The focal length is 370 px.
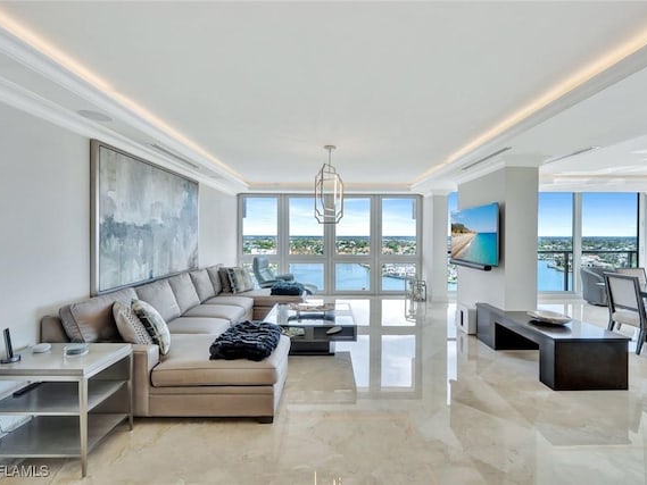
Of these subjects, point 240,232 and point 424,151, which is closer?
point 424,151

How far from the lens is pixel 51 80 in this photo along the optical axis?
7.48 ft

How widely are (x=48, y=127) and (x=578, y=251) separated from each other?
9.42 m

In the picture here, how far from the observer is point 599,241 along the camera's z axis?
8.03 m

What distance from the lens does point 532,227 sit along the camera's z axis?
438cm

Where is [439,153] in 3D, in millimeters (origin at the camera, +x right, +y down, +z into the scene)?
(1523, -1162, 4745)

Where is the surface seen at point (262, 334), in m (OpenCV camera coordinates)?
(-0.52, 0.79, 3.14)

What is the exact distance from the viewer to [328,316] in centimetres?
451

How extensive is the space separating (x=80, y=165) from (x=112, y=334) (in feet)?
4.73

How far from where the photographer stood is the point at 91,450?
237 cm

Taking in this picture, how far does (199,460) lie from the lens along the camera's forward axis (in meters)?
2.28

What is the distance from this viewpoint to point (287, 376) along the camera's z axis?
3.58 meters

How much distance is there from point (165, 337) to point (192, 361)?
0.40 meters

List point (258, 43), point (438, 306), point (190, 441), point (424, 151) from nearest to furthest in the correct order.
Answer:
1. point (258, 43)
2. point (190, 441)
3. point (424, 151)
4. point (438, 306)

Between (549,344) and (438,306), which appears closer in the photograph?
(549,344)

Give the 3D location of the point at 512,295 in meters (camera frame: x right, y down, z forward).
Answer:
(2.31, 0.65, 4.39)

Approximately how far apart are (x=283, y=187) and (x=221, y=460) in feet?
19.2

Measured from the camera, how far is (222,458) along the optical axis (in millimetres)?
2301

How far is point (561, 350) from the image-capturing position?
128 inches

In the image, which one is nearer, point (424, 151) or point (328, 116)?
point (328, 116)

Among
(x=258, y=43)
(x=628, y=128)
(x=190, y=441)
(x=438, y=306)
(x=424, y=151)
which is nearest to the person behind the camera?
(x=258, y=43)

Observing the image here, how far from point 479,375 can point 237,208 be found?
6.22 metres

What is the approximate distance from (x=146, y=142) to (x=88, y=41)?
1.74 m
